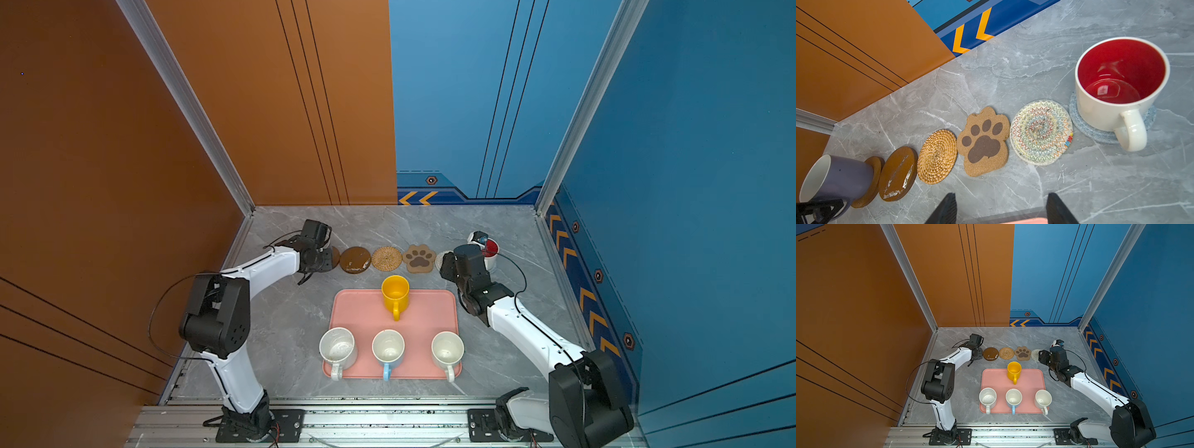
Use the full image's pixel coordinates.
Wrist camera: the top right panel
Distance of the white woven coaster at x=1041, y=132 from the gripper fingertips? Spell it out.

eighteen centimetres

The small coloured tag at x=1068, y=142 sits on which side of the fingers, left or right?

right

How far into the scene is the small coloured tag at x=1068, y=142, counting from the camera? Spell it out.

twenty-four centimetres

